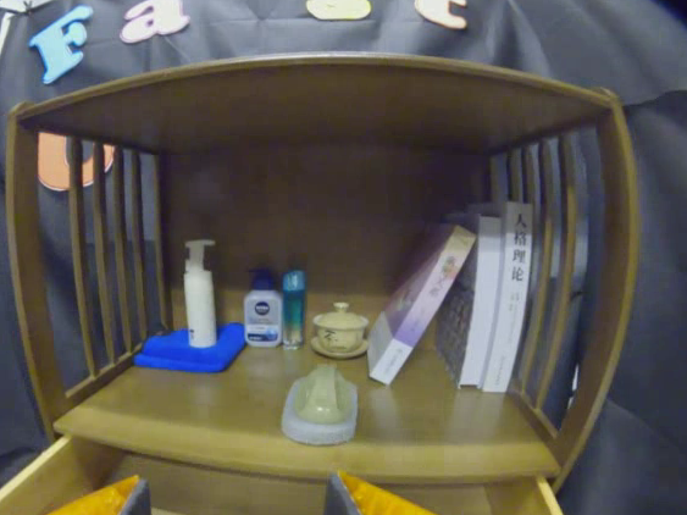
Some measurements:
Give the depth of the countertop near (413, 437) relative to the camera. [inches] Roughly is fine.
14 in
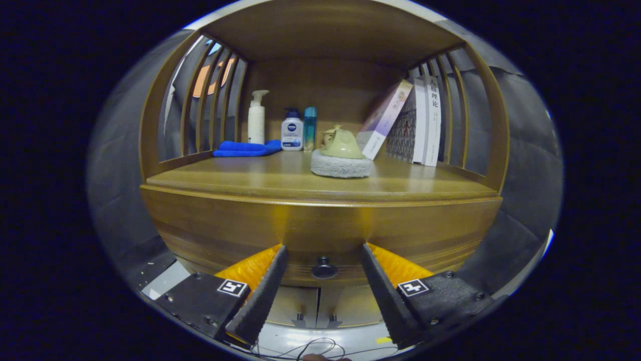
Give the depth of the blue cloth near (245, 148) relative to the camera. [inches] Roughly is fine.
13 in
